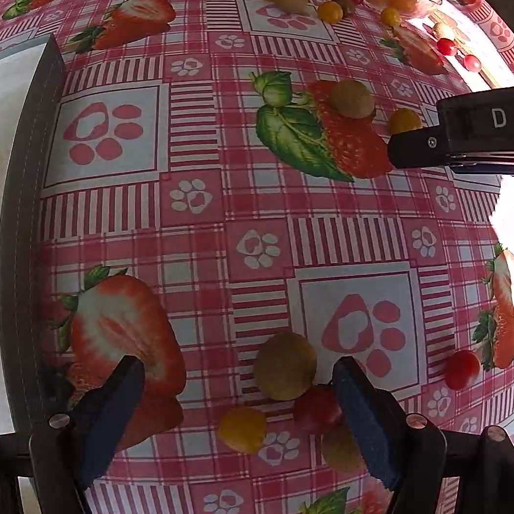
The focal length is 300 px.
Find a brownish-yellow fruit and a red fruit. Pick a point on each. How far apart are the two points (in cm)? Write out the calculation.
Brownish-yellow fruit: pixel (284, 365), depth: about 11.3 cm
Red fruit: pixel (317, 414), depth: about 11.3 cm
Difference across the image: about 2.7 cm
Depth difference = 11.3 - 11.3 = 0.0 cm
Total distance = sqrt(difference across the image^2 + depth difference^2) = sqrt(2.7^2 + 0.0^2) = 2.7 cm
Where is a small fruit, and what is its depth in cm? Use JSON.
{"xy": [244, 425], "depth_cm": 11.2}
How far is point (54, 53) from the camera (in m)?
0.115
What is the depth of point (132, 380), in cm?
9.7
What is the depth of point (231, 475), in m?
0.119
